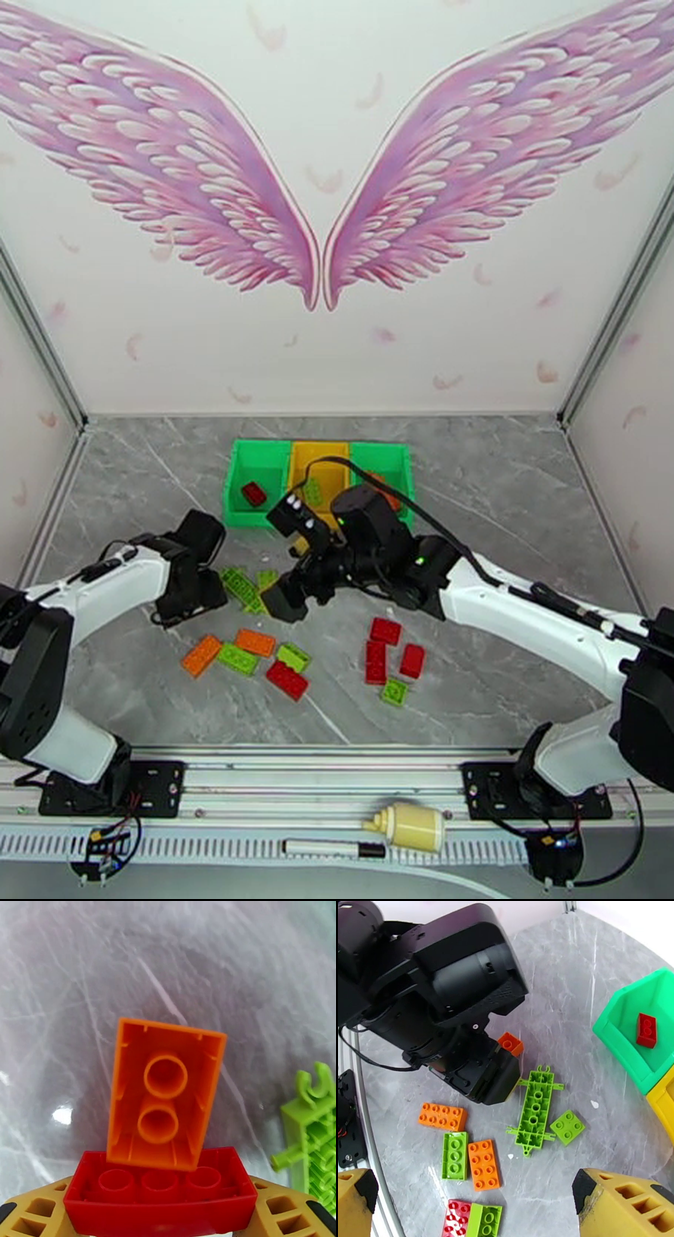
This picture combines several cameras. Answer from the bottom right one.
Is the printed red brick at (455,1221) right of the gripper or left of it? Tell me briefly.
Left!
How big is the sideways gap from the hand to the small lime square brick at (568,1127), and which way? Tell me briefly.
Something like 4 inches to the right.
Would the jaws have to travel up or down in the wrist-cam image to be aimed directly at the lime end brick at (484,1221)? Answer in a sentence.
Go down to aim at the lime end brick at (484,1221).
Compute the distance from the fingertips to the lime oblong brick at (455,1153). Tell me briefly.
8 inches away.
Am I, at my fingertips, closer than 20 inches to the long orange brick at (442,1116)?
yes
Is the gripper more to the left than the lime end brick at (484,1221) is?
yes
